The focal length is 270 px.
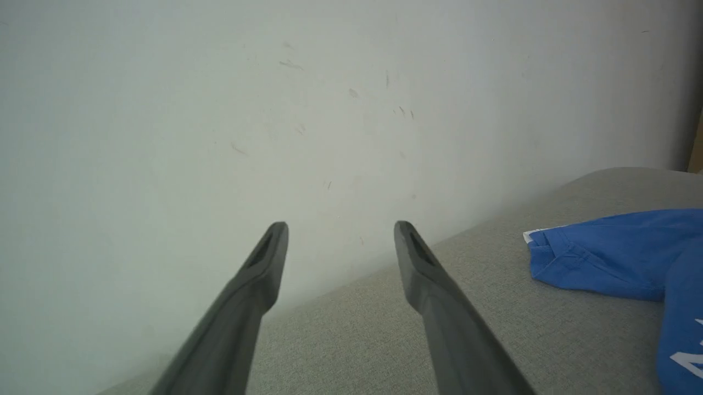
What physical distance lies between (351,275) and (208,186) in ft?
1.000

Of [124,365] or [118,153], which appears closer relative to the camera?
[118,153]

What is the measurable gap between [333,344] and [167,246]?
0.307 metres

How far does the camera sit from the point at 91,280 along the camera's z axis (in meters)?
0.403

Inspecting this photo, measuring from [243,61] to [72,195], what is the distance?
0.997 ft

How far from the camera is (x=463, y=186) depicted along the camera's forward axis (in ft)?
1.798

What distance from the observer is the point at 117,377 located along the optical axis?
46.5cm

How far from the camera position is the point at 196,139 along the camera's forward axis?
385mm

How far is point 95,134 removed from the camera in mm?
349

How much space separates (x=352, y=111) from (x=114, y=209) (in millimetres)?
383

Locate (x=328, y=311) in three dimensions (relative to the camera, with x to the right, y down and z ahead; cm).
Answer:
(-2.9, 16.0, 35.7)

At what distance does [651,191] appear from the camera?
368mm

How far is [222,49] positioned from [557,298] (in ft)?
1.613

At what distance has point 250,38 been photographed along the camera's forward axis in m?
0.366

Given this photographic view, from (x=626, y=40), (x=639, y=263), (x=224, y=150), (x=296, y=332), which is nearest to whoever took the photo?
(x=639, y=263)

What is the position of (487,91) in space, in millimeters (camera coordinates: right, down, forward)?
(256, -184, 496)

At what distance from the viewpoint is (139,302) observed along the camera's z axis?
0.435m

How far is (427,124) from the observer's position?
0.480 meters

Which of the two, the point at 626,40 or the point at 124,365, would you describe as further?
the point at 626,40

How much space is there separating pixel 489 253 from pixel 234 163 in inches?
15.14

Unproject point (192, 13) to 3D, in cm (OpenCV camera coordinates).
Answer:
(-20.5, -23.0, 34.1)

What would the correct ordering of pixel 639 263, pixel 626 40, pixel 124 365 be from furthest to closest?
pixel 626 40, pixel 124 365, pixel 639 263
